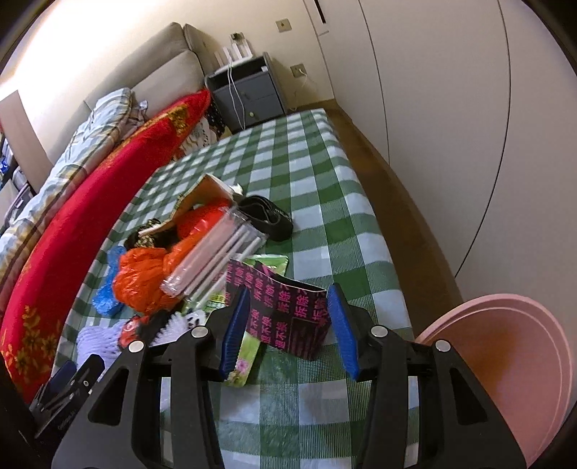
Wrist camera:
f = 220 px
Input: Which has the lower depth value, the spot at (305, 351) or the spot at (349, 169)? Use a full sentence.
Output: Comparing the spot at (305, 351) and the spot at (349, 169), the smaller distance from the camera belongs to the spot at (305, 351).
Input: Depth to the spot at (459, 262), please. Use a full sentence.
Output: From where the picture was taken, the spot at (459, 262) is about 33.7 centimetres away.
Input: For this photo, is the spot at (331, 206) or the spot at (225, 413) closer to the camera? Use a full sentence.
Output: Comparing the spot at (331, 206) and the spot at (225, 413), the smaller distance from the camera belongs to the spot at (225, 413).
Input: Give the depth of the spot at (251, 415) relative to the camera. Use a full sentence.
Output: Along the camera's viewing axis, the spot at (251, 415) is 11.7 centimetres out.
